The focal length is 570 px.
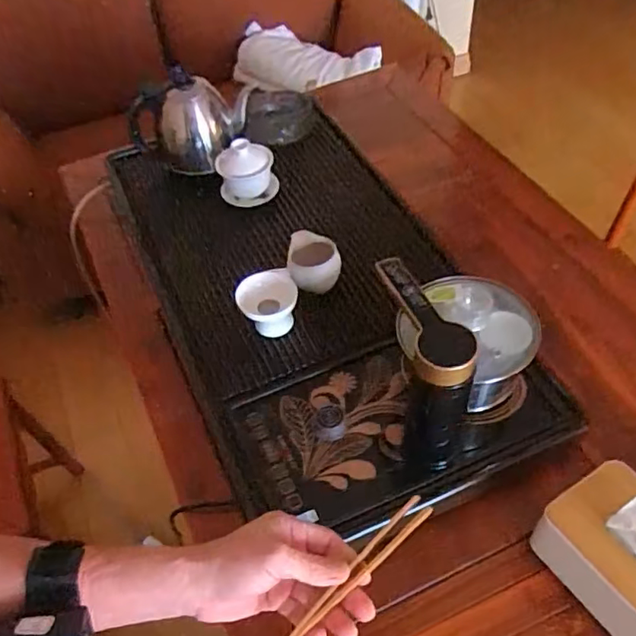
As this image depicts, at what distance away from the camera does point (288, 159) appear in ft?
3.717

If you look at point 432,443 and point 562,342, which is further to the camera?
point 562,342

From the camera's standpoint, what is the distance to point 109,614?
40.0 centimetres

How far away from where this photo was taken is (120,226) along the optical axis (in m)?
1.234

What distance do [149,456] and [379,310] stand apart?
1.032m

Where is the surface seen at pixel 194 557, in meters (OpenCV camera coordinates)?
(-0.096, 0.187, 0.413)

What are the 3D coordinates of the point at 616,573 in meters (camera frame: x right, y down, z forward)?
(0.306, 0.261, 0.533)

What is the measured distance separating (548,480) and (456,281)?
0.279 metres

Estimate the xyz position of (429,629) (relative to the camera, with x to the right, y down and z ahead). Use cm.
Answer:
(12.8, 35.6, 58.6)

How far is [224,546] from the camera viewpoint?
422mm

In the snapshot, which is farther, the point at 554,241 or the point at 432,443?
the point at 554,241

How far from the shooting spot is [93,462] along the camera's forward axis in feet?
5.335

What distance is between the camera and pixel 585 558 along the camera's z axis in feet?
1.789

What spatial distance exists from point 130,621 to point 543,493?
510 millimetres

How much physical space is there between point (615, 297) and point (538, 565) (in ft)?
1.620

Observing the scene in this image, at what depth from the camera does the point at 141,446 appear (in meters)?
1.645

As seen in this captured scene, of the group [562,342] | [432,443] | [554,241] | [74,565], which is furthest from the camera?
[554,241]

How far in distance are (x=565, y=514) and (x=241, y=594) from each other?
0.372 metres

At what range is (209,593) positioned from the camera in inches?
15.97

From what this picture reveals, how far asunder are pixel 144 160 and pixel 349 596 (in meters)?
0.929

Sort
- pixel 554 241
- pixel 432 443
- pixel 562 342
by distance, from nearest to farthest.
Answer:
pixel 432 443 → pixel 562 342 → pixel 554 241

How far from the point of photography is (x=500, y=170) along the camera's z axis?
1143mm
